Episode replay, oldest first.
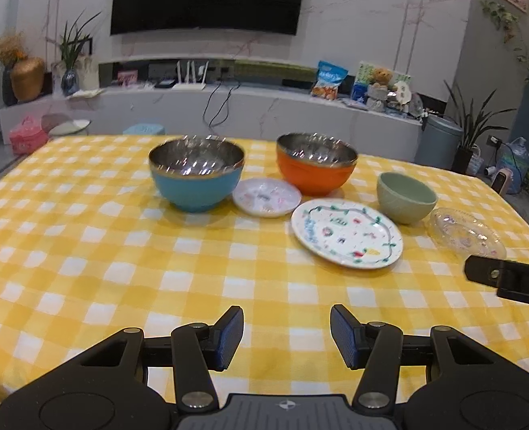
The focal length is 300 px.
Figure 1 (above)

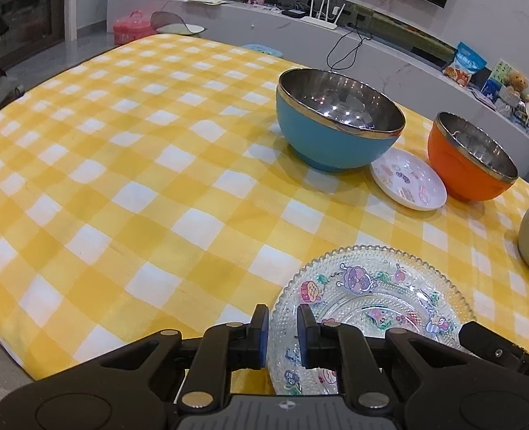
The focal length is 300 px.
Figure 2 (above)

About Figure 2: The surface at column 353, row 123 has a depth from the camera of 29.5 cm.
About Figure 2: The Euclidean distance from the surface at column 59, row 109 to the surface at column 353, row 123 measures 35.5 cm.
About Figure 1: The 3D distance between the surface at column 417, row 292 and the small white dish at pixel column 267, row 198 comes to 24.2 cm.
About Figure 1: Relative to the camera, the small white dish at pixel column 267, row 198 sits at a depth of 43.5 cm.
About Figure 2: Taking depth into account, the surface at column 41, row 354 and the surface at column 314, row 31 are 171.0 cm apart.
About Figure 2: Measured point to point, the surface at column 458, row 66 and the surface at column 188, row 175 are 177.6 cm apart.
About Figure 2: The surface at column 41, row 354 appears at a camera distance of 12.9 cm.
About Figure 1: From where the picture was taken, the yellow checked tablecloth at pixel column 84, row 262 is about 28.7 cm away.
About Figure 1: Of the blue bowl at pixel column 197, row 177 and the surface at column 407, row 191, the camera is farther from the surface at column 407, row 191.
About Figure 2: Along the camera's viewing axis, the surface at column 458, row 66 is 130.7 cm out.
